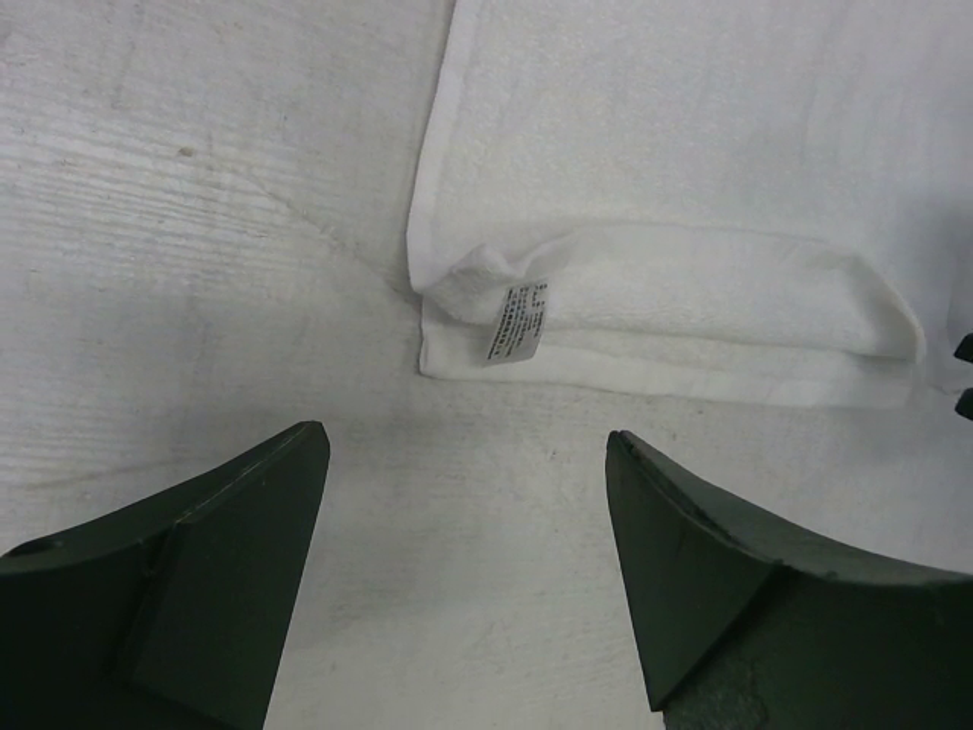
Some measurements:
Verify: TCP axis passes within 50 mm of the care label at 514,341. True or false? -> True
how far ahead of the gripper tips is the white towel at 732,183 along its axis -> 166 mm
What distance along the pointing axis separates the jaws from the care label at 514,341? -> 65 mm
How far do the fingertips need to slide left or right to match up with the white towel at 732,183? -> 120 mm to the right
